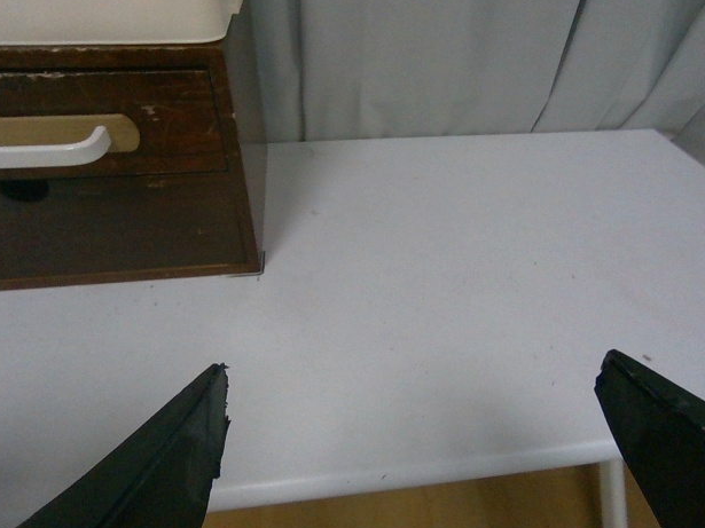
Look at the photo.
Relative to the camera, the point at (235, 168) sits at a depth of 371 millimetres.
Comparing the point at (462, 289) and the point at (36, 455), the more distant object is the point at (462, 289).
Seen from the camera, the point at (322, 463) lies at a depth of 323 millimetres.
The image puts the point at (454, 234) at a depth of 522 millimetres.
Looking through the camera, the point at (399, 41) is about 568 millimetres away.
